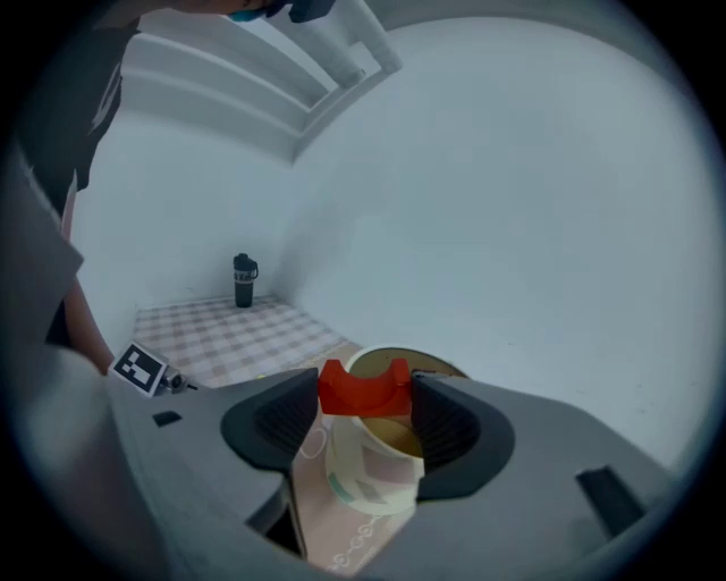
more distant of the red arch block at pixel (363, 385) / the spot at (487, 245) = the spot at (487, 245)
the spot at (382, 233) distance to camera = 0.513 meters
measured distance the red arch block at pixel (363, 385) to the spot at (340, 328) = 0.530 meters
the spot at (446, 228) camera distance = 0.416 meters
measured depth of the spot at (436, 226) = 0.429 meters
